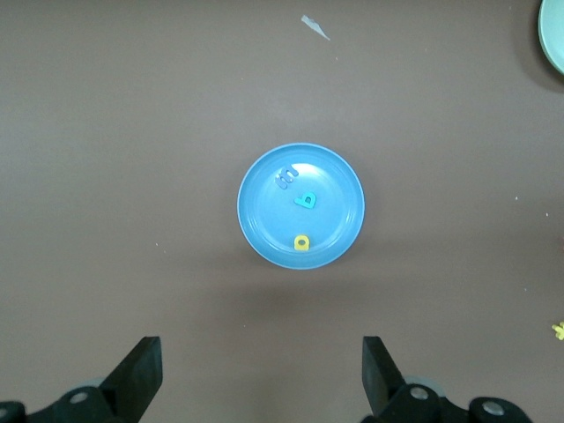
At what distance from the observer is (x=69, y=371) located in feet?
1.95

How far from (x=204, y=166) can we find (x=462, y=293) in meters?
0.47

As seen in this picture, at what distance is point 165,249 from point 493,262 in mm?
545

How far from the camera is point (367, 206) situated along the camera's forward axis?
21.81 inches

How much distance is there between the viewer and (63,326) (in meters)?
0.59

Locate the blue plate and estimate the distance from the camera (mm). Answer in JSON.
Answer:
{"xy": [265, 212], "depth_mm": 549}

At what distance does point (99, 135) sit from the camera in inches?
21.63

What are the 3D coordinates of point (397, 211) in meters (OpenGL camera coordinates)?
(0.182, 0.007, -0.554)

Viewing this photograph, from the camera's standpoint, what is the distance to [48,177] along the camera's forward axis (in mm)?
559

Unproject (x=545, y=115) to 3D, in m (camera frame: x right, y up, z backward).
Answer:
(0.410, 0.157, -0.533)

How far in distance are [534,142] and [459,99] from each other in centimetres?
13.9

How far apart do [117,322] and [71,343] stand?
92 millimetres

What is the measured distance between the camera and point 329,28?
1.721 feet

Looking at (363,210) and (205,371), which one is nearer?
(363,210)

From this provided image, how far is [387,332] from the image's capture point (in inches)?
22.68

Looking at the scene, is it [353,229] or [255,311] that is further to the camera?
[255,311]

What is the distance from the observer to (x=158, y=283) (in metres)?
0.57
